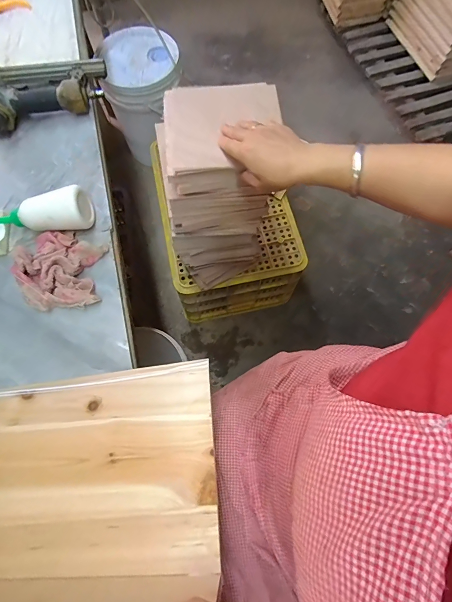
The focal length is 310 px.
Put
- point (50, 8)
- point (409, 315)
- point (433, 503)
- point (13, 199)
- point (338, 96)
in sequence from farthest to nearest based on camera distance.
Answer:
1. point (338, 96)
2. point (409, 315)
3. point (50, 8)
4. point (13, 199)
5. point (433, 503)

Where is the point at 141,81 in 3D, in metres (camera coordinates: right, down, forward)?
(-0.285, -0.745, 1.048)

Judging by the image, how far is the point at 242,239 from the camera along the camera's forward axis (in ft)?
2.292

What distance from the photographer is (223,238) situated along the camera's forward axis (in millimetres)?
678

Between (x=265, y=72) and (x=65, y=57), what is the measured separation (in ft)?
4.099

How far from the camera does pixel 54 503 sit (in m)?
0.366

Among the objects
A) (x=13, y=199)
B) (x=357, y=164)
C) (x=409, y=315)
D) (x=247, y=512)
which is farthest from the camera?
(x=409, y=315)

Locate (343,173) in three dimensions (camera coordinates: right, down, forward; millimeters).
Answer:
(142, -154, 373)

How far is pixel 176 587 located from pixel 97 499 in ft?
0.418

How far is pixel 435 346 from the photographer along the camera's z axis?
0.194 m

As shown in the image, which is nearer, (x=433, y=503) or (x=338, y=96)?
(x=433, y=503)

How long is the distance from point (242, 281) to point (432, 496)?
0.772 metres

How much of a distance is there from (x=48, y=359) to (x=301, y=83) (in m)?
1.729

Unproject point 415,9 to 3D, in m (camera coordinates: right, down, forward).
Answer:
(0.816, -1.258, 1.329)

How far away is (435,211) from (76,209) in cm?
47.0

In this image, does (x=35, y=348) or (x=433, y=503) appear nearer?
(x=433, y=503)

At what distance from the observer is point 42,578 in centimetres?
33.9

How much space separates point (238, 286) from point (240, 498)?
0.595m

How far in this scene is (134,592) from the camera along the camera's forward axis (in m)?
0.302

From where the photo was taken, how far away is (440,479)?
0.147m

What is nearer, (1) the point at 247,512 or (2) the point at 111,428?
(2) the point at 111,428

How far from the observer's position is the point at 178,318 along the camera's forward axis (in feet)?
3.885

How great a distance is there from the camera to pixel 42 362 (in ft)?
1.425
